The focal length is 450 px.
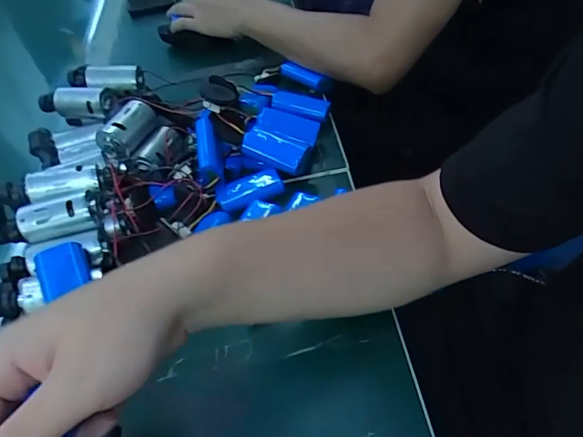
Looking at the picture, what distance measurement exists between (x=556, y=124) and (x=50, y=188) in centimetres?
41.1

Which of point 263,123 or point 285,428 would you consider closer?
point 285,428

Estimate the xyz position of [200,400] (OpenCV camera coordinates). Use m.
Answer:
(-0.068, 0.139, 0.344)

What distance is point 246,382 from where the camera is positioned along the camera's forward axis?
348 millimetres

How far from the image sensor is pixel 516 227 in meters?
0.289

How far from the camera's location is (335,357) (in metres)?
0.349

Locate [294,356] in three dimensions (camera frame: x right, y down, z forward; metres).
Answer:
(0.003, 0.111, 0.355)

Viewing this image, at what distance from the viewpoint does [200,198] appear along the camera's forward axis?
44.8cm

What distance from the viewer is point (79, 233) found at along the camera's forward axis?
0.414 meters

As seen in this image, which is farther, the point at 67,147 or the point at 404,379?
the point at 67,147

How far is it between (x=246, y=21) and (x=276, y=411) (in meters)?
0.520

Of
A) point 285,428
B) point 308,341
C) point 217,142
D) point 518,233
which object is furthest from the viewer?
point 217,142

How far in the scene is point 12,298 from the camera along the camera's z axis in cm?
38.3

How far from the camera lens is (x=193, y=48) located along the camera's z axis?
0.720 metres

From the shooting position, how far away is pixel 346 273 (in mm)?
320

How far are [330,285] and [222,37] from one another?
50.3 centimetres

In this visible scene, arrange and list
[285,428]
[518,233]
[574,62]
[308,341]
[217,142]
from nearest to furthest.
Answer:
1. [574,62]
2. [518,233]
3. [285,428]
4. [308,341]
5. [217,142]

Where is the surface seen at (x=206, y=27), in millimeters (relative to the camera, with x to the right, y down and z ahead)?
(-121, -278, 677)

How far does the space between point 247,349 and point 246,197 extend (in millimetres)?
153

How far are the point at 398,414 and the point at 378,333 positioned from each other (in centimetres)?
6.3

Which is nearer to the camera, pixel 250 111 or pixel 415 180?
pixel 415 180

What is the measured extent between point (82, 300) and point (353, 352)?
203mm

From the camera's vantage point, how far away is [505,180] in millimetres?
283
